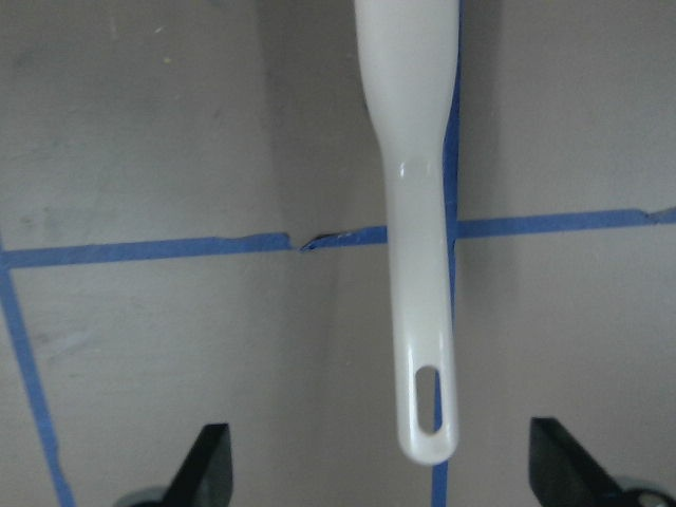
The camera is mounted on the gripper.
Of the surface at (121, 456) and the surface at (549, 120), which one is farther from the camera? the surface at (121, 456)
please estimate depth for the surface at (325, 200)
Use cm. 25.3cm
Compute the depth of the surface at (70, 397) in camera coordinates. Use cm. 28.4cm
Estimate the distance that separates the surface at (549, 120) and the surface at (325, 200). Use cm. 11.9cm
